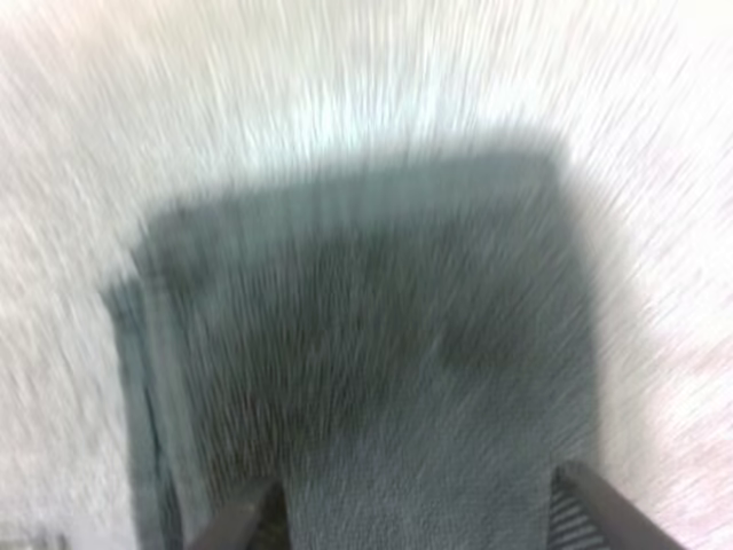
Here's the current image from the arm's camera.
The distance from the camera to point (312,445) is 21.5 cm.
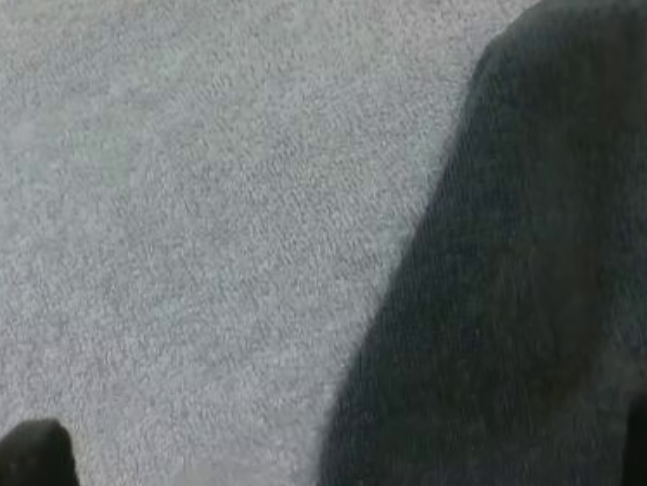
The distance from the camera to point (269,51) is 44.3 cm.
